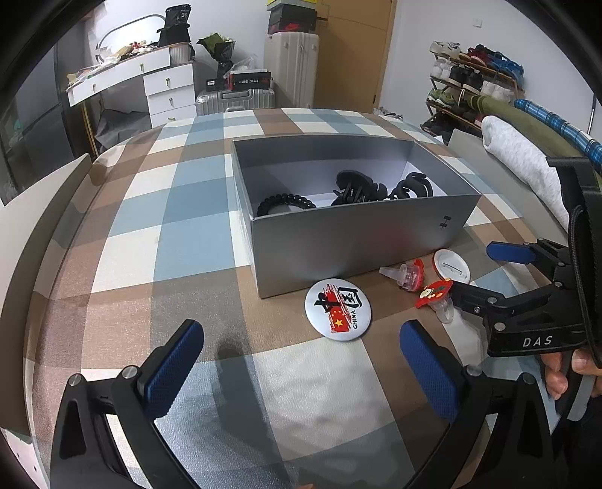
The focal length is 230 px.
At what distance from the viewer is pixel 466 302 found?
0.411 ft

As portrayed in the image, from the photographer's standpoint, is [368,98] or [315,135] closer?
[315,135]

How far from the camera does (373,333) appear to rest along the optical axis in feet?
0.434

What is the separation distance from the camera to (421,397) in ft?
0.343

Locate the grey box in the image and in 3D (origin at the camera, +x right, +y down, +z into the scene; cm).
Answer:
(350, 245), at (2.8, -0.7, 13.0)

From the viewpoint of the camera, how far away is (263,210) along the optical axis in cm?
18.3

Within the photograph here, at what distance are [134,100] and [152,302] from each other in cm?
210.1

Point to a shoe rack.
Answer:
(474, 83)

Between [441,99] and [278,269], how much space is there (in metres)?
1.724

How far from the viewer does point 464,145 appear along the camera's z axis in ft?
1.214

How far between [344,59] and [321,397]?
93.84 inches

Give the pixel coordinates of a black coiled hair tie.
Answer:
(287, 200)

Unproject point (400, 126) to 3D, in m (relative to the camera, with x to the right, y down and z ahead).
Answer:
(0.240, -0.316, 0.458)

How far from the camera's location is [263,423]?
9.4cm

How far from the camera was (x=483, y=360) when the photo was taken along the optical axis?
4.60 inches

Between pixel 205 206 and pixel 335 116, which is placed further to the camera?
pixel 335 116

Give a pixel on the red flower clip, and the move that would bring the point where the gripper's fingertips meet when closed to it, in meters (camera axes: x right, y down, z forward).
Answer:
(412, 277), offset (0.075, -0.022, 0.013)

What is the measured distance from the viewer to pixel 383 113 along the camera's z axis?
175.6 centimetres

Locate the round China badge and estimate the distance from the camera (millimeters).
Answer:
[338,309], 134 millimeters

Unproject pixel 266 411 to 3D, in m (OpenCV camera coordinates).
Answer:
(-0.018, 0.079, 0.098)

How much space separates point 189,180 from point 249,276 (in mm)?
151

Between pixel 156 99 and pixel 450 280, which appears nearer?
pixel 450 280

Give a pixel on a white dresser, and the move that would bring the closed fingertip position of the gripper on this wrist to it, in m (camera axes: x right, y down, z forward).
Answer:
(166, 90), offset (-0.867, -1.106, 0.877)
